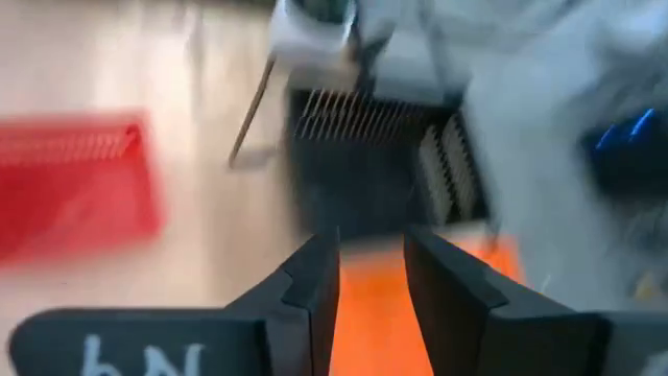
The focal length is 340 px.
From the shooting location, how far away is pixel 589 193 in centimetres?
190.8

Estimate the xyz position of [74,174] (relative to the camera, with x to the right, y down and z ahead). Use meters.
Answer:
(-0.249, -0.014, 0.322)

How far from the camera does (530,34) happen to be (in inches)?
85.54

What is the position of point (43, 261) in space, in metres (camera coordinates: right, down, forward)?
(-0.253, 0.063, 0.292)

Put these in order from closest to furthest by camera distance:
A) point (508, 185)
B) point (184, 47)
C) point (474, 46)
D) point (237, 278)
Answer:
1. point (237, 278)
2. point (184, 47)
3. point (508, 185)
4. point (474, 46)

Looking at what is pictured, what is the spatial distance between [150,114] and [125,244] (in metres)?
0.145

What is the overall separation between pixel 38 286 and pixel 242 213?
0.615ft

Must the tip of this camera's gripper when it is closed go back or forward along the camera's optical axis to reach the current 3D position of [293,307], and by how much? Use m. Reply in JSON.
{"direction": "back", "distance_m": 0.049}

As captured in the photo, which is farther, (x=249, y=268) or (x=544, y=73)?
(x=544, y=73)

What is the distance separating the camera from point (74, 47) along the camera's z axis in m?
0.359

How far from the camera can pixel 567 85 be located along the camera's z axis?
7.217ft

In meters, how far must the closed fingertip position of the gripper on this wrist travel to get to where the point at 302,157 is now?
0.180

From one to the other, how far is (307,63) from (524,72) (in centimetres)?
197.7

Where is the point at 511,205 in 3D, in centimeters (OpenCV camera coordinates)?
(81.6, 7.4, 154.5)

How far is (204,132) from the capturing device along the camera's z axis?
1.298 ft

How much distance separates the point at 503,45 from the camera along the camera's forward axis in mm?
1951

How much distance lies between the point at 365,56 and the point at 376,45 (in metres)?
0.033

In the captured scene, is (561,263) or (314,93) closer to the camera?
(314,93)

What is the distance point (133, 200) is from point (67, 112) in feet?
0.361

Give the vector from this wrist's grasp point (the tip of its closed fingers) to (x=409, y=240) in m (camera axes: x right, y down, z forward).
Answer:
(0.012, -0.003, -0.008)

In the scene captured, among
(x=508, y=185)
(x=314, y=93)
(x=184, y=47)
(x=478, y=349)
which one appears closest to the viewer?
(x=478, y=349)

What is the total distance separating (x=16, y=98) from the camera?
1.053ft

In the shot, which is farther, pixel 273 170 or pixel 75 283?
pixel 273 170

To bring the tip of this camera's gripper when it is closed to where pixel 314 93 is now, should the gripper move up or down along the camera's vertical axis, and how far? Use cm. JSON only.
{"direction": "up", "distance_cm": 9.5}

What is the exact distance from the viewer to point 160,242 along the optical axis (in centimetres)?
33.9

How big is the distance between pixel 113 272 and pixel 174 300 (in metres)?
0.061

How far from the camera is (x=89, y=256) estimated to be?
0.308 meters
